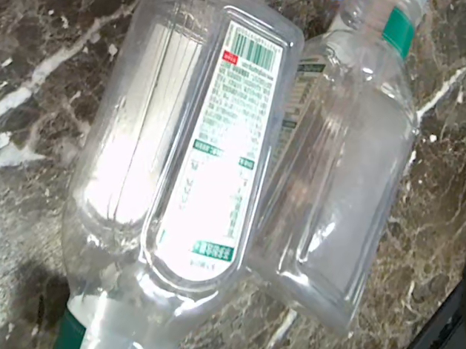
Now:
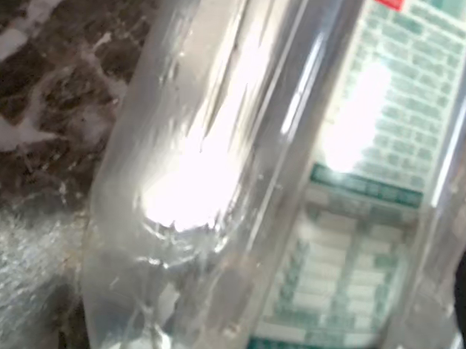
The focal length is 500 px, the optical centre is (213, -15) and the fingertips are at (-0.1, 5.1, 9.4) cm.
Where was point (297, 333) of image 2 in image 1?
[188, 232]
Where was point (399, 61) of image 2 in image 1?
[237, 90]
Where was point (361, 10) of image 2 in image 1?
[216, 65]
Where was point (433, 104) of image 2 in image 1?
[256, 113]
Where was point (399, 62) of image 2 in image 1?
[237, 90]
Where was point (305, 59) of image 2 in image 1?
[189, 90]
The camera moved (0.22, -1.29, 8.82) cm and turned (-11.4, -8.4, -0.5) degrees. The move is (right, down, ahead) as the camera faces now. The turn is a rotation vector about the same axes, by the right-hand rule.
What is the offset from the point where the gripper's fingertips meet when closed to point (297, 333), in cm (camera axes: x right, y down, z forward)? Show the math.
Match in image 1: (188, 232)
Lens distortion: small
With the camera's turn undone = (188, 232) rotated by (11.4, 8.4, 0.5) degrees = (259, 118)
Shift in y = 118 − 333 = -215 px
Pixels from centre = 118 − (-15) = 133 px
Depth = (focal length × move down − pixels from centre × move ahead) / shift = (500 × (-1.29) − 133 × 8.82) / (-215) = (-645 − 1173.06) / (-215) = -1818.06 / (-215) = 8.5 cm
Right of the camera ≈ 1.4 cm
Down from the camera ≈ 5.5 cm
From the fingertips = (right, down, depth) − fingertips = (1.4, 5.5, 8.5) − (-0.1, 5.1, 9.4) = (1.5, 0.4, -0.9) cm
Between the fingers? yes
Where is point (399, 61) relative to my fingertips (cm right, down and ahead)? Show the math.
Match in image 1: (237, 90)
Lens distortion: small
With the camera's turn undone = (237, 90) rotated by (11.4, 8.4, 0.5) degrees = (310, -10)
Shift in x = 310 − 399 = -89 px
Pixels from centre = 310 − 213 = 97 px
Depth = (focal length × move right − pixels from centre × move ahead) / shift = (500 × 0.22 − 97 × 8.82) / (-89) = (110 − 855.54) / (-89) = -745.54 / (-89) = 8.4 cm
Right of the camera = (x − centre x) × depth / focal length = (399 − 213) × 8.4 / 500 = 3.1 cm
Down from the camera = (y − centre y) × depth / focal length = (61 − (-15)) × 8.4 / 500 = 1.3 cm
From the fingertips = (right, down, depth) − fingertips = (3.1, 1.3, 8.4) − (-0.1, 5.1, 9.4) = (3.2, -3.8, -1.0) cm
Between the fingers? no
